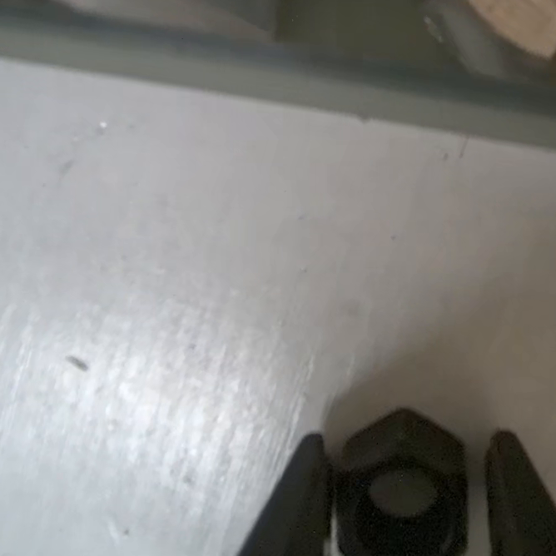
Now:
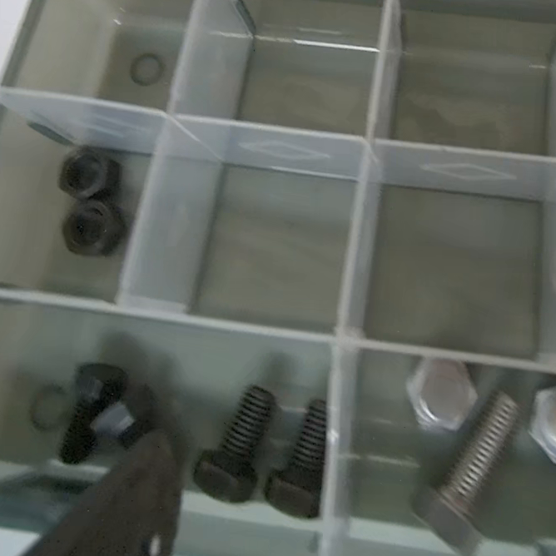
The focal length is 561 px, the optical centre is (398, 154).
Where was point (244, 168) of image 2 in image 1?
out of view
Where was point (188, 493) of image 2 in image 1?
out of view
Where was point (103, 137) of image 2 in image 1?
out of view
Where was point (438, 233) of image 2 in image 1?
out of view
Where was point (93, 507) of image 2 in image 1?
on the gripper
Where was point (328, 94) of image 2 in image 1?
out of view
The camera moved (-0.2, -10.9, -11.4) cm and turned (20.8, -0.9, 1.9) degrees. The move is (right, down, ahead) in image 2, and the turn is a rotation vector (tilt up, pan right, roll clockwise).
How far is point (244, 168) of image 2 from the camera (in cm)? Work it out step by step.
Same point in image 1: out of view, so can't triangulate
Depth by eye ≈ 25.1 cm
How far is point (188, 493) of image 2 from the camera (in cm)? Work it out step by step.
Same point in image 1: out of view, so can't triangulate
Depth by eye ≈ 21.2 cm
